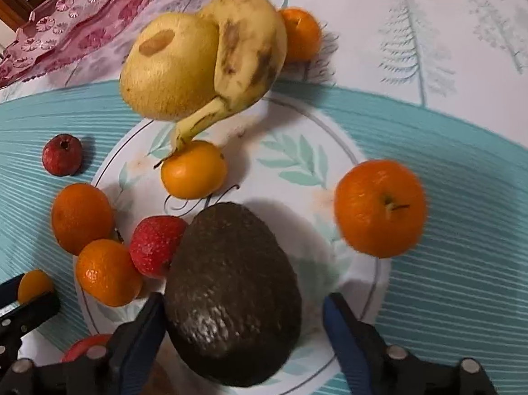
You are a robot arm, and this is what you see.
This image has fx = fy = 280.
The estimated width of the avocado at column 233, row 292 is 5.4 cm.
The vector from the strawberry at column 156, row 245 to the banana at column 244, row 52 has a length of 9.8 cm.
The 3D distance between the pear at column 167, row 63 and the avocado at column 233, row 292 comes to 11.5 cm.
